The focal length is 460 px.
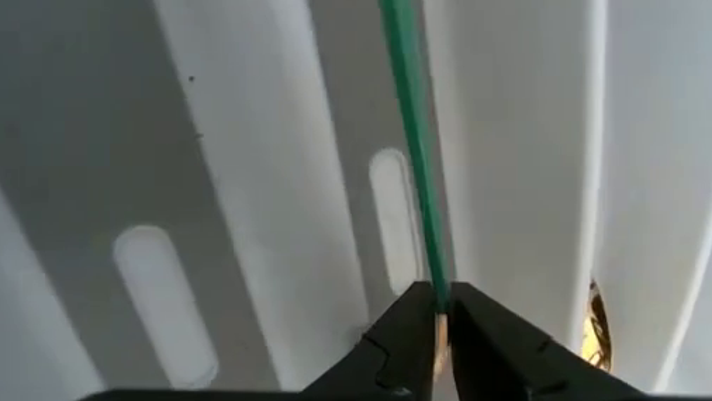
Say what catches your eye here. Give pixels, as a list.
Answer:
- green-handled utensil [411,120]

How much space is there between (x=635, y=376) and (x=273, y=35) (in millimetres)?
198

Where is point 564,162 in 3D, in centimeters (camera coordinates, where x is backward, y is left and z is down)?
(-14.8, -7.0, -1.3)

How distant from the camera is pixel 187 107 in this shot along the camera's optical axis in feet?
0.338

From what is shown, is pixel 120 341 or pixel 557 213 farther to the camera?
pixel 557 213

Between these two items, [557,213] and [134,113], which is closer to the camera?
[134,113]

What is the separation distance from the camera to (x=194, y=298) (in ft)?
0.374

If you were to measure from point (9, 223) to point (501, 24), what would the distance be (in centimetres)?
12.6

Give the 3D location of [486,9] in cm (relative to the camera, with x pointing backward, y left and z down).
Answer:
(-12.3, -3.5, -5.2)

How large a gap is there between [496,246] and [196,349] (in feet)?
0.314

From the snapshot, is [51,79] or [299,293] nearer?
[51,79]

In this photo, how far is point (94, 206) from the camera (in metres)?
0.100

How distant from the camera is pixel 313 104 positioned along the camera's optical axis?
11.4 centimetres

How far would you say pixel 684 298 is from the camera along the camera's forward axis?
180 mm

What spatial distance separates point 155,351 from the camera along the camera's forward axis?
0.113 meters

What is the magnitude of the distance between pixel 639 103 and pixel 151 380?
17.7 centimetres

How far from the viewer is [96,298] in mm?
105

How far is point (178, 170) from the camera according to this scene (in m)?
0.105
